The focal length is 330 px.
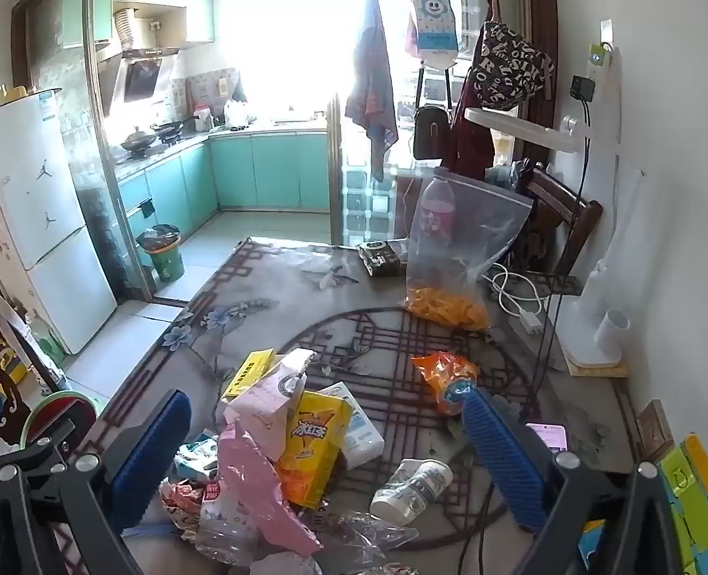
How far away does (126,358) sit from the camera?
1.423m

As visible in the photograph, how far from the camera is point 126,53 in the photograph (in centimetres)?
150.4

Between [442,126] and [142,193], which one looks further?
[142,193]

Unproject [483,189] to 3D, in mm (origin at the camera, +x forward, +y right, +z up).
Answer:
(519, 221, 167)

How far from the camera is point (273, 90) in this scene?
270.4 cm

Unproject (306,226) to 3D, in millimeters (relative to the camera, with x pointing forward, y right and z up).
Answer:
(2634, -381, 492)

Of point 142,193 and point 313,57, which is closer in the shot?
point 142,193

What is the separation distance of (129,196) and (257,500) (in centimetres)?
218.7

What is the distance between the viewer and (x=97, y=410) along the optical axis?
0.470 metres

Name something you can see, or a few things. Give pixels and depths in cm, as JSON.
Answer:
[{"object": "yellow box", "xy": [316, 444], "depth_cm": 33.1}, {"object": "white appliance", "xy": [599, 304], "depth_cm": 54.3}, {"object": "paper cup", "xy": [410, 490], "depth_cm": 30.3}, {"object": "orange snack bag", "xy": [446, 380], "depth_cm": 42.9}]

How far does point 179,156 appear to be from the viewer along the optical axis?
7.218 ft

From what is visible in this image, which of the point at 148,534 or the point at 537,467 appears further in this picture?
the point at 148,534

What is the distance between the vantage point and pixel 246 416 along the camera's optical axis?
1.058 feet

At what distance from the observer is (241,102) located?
2656 mm

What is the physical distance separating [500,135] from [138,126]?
248.6 centimetres

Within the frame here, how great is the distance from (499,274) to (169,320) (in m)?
1.696

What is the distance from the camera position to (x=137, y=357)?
1432 mm

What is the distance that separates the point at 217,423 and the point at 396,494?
0.266 m
